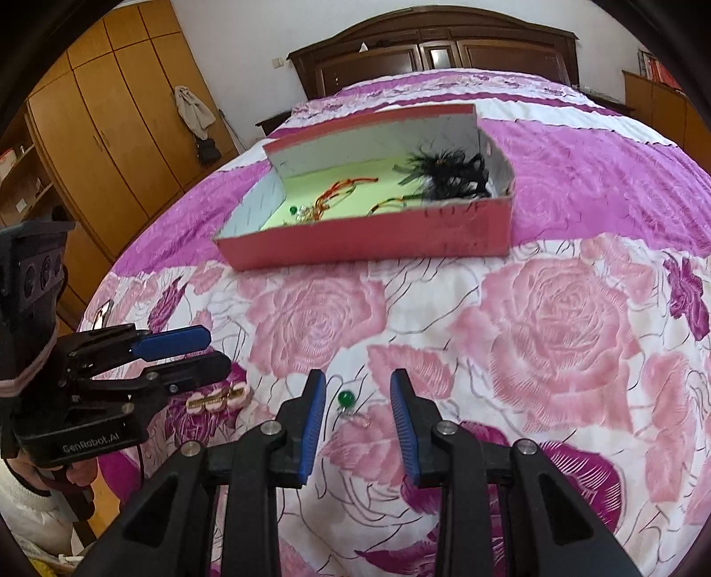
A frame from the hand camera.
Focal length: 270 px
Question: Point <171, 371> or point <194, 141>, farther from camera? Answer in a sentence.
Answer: In this photo, of point <171, 371> and point <194, 141>, the more distant one is point <194, 141>.

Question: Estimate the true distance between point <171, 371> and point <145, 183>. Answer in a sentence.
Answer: A straight line from point <171, 371> to point <145, 183> would be 207.6 centimetres long.

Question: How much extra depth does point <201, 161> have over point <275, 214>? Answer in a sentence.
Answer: The depth offset of point <201, 161> relative to point <275, 214> is 140.8 centimetres.

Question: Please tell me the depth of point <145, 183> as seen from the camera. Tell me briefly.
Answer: From the lens, point <145, 183> is about 134.8 centimetres away.

